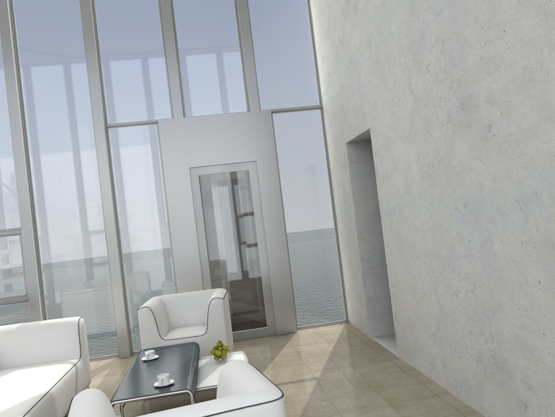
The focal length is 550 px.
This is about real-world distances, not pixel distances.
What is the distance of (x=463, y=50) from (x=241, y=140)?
3.78 m

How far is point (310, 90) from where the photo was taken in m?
6.81

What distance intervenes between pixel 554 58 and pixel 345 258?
4.40 metres

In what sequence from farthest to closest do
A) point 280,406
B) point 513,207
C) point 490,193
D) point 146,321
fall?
1. point 146,321
2. point 490,193
3. point 513,207
4. point 280,406

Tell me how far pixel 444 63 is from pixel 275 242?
364cm

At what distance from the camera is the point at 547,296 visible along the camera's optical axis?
8.42 ft

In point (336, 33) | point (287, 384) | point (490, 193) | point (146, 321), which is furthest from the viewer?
point (336, 33)

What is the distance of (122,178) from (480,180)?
4.56 m

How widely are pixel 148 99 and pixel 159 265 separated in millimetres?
1985

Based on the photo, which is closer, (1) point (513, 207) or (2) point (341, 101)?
(1) point (513, 207)

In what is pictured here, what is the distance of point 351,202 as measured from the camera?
5.97 meters

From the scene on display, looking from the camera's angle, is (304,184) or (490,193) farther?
(304,184)

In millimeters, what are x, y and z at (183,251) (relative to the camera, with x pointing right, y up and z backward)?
(-1102, -499, -6447)

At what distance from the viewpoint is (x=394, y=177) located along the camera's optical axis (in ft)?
14.7

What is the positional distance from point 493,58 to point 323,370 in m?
3.07

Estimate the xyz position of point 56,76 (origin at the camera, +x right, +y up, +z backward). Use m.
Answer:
(-2.60, 1.55, -6.46)

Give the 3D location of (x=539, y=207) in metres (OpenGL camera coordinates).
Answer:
(1.24, 0.00, -2.55)

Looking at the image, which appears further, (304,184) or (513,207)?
(304,184)

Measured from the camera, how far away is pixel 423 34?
3604mm

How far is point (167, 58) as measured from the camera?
6.50 metres

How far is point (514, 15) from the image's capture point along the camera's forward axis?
2.57 meters

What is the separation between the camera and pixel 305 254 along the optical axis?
6.73 metres

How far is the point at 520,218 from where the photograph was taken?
2717 mm
